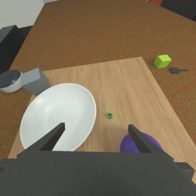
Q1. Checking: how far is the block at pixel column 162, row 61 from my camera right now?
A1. 24.7 centimetres

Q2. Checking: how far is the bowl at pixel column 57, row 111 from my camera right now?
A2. 22.1 centimetres

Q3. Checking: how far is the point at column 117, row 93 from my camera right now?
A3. 23.5 centimetres

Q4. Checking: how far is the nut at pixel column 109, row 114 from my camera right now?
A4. 20.3 centimetres

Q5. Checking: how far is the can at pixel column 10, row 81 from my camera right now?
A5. 26.0 centimetres

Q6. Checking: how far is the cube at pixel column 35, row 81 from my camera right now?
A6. 22.4 centimetres

